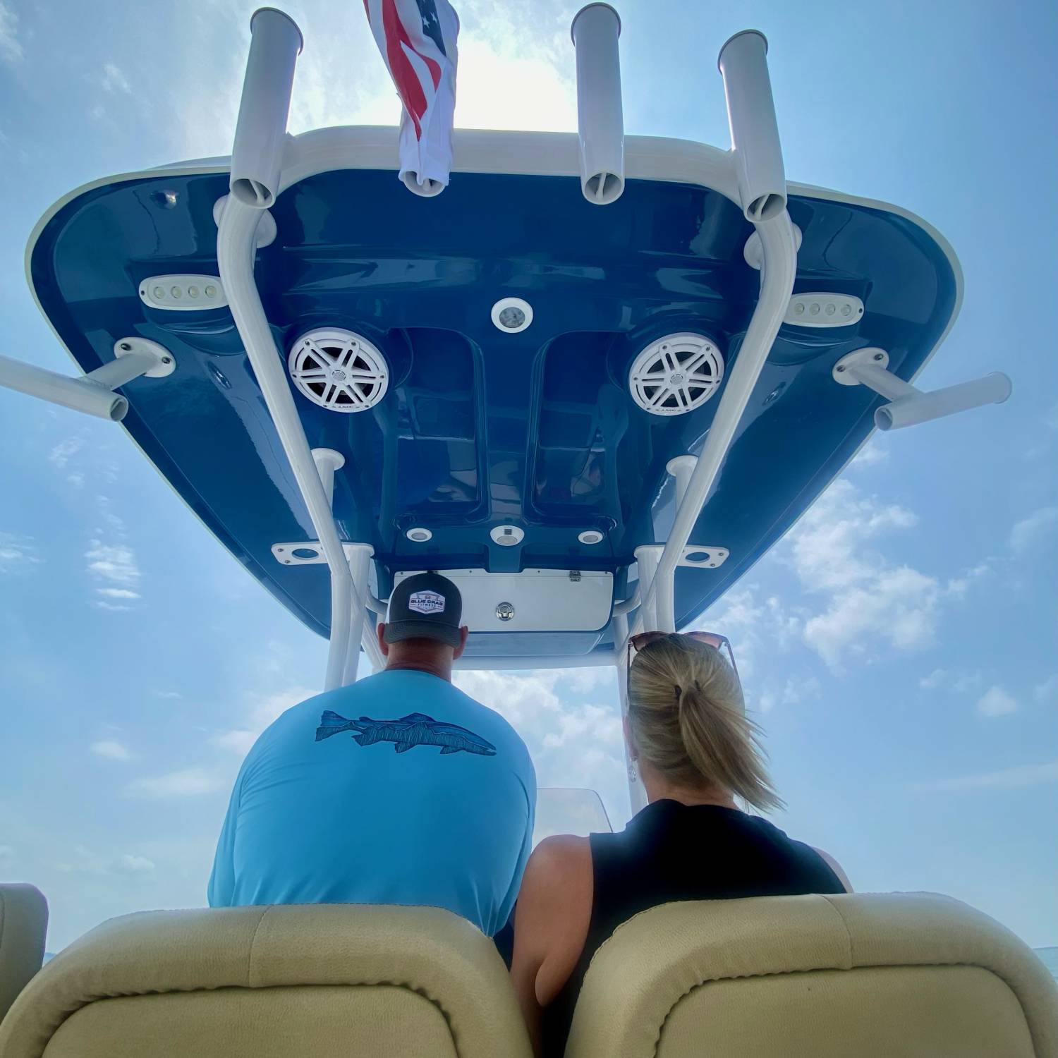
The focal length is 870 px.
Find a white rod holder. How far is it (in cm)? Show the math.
Pixel: (264, 107)
Endpoints: (252, 204), (275, 10)
Size in the image = √((275 − 252)² + (204 − 10)²) = 195 px
Actual size ≈ 25.0 cm
Distance from the camera = focal length × actual size ÷ size in the image = 870 × 25.0 ÷ 195 = 111.5 cm
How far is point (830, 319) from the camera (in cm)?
146.6
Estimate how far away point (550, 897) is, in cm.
107.1
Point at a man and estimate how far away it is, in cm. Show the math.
Pixel: (386, 786)
Endpoints: (211, 903), (472, 700)
Size in the image = √((472 − 211)² + (903 − 700)²) = 331 px
Actual size ≈ 48.1 cm
Distance from the camera = focal length × actual size ÷ size in the image = 870 × 48.1 ÷ 331 = 126.4 cm
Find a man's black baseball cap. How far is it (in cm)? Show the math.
Pixel: (424, 609)
Endpoints: (387, 616), (461, 604)
Size in the image = √((461 − 387)² + (616 − 604)²) = 75 px
Actual size ≈ 15.0 cm
Distance from the camera = focal length × actual size ÷ size in the image = 870 × 15.0 ÷ 75 = 174.0 cm
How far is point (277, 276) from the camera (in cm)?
140.3
